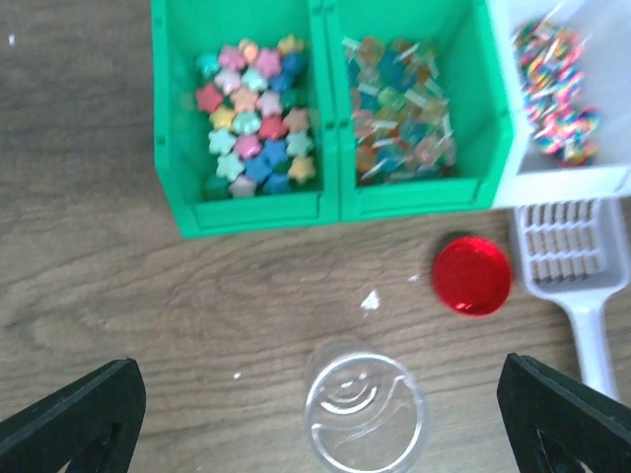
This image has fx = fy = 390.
<question>The white bin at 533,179 is how far from the camera? Roughly is fine.</question>
<answer>0.29 m.</answer>
<question>To get my fingers lined up with the scoop handle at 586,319, which way and how far do I move sideways? Roughly is fine.</question>
<answer>Right by 0.21 m.</answer>
<question>left or right of the gripper, the small white scrap at 371,303?</question>
<answer>Right.</answer>
<question>If the gripper were to line up with the white bin, would it shift left or right?</question>
<answer>Right.</answer>
<question>Along the direction of approach, how far does the scoop handle lie ahead of the tips? Roughly is fine.</question>
<answer>0.17 m.</answer>
